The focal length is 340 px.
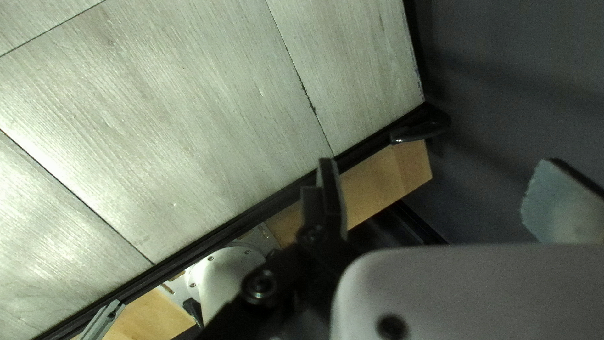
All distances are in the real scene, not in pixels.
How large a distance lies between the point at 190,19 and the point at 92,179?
0.218 meters

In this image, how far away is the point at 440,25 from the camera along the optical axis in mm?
488

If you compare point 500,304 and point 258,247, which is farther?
point 258,247

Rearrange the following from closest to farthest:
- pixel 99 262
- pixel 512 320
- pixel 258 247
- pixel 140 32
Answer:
1. pixel 512 320
2. pixel 140 32
3. pixel 99 262
4. pixel 258 247

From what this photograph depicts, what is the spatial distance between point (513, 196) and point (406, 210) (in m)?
0.377

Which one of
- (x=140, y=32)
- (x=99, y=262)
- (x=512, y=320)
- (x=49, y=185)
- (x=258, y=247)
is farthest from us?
(x=258, y=247)

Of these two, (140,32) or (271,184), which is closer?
(140,32)

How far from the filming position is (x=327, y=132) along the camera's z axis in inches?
19.20

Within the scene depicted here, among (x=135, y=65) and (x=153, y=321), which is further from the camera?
(x=153, y=321)

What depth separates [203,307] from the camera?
0.497 m

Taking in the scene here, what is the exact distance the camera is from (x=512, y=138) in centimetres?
46.2

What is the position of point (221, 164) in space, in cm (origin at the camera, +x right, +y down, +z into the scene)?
(-10.1, -0.4, 45.2)

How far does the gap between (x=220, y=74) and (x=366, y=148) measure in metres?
0.238

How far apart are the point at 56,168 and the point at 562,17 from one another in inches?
21.91

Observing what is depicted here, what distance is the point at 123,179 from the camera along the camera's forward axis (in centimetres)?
41.6

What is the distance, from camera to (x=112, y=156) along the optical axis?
0.398 meters

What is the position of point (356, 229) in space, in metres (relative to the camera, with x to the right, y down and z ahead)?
(0.164, 0.170, 0.938)

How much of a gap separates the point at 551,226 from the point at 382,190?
1.483 feet

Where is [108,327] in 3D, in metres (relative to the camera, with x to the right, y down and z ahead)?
(-0.258, 0.219, 0.464)

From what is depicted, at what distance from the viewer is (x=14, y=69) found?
12.88 inches

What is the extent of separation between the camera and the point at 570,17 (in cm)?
33.0

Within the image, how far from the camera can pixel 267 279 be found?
0.318 ft

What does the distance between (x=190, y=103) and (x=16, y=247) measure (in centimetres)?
27.5
